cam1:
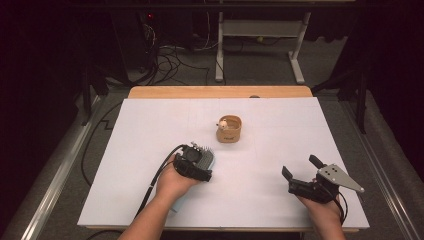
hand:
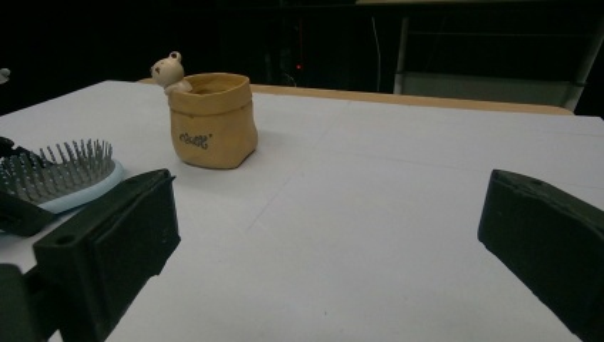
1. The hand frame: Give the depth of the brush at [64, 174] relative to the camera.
Around 0.261 m
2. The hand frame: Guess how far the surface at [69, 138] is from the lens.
Around 0.390 m
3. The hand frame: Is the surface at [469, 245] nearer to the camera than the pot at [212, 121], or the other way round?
The surface at [469, 245]
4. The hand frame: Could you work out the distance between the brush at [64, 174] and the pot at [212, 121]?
Around 0.132 m
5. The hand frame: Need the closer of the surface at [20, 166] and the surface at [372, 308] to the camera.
The surface at [372, 308]
